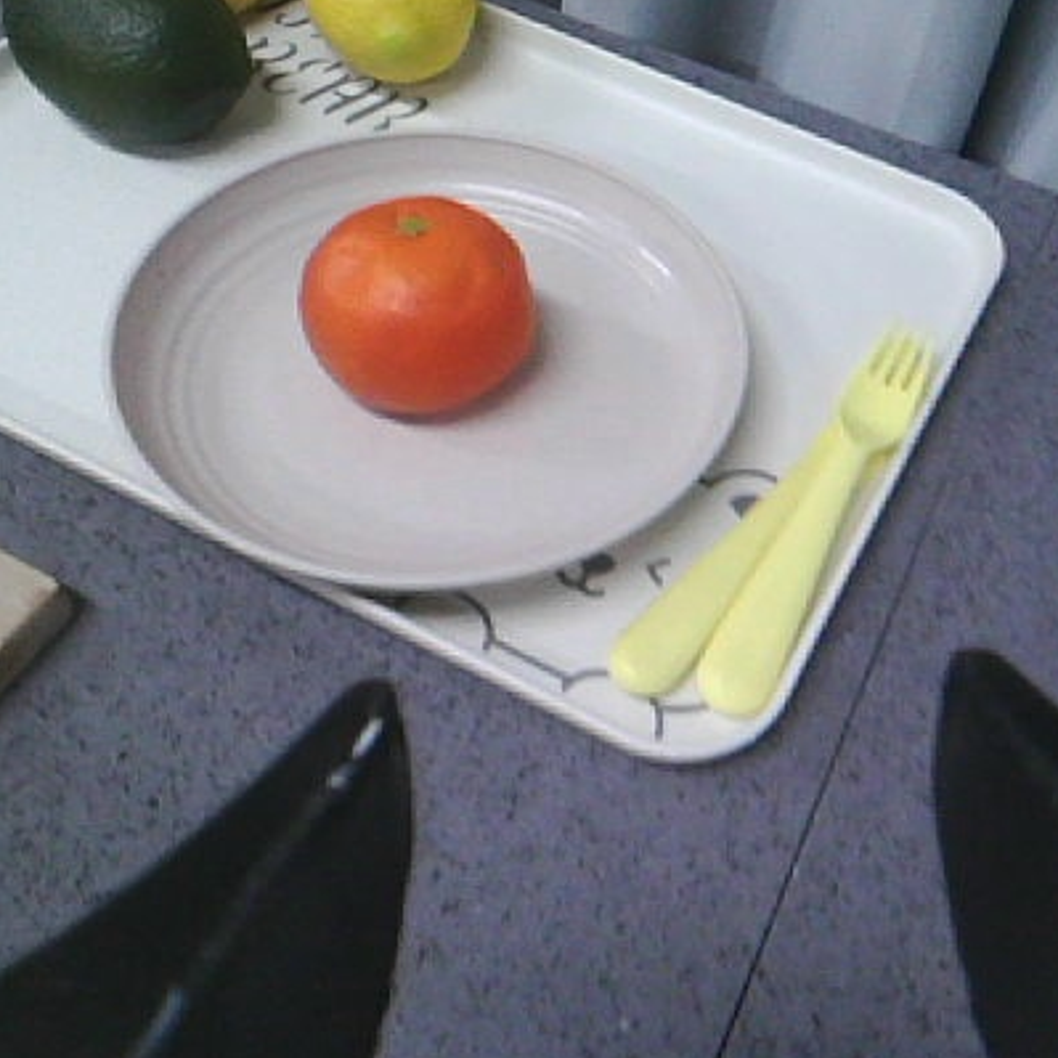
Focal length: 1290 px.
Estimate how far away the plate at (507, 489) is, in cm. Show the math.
Physical span: about 19.6 cm
Edge pixels: (110, 363), (746, 363)
Span in pixels = 746 - 110 = 636 px
Depth = focal length * physical span / span in pixels = 1290 * 19.6 / 636 = 39.8 cm
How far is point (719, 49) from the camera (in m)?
0.542
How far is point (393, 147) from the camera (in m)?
0.481
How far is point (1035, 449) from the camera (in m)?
0.437
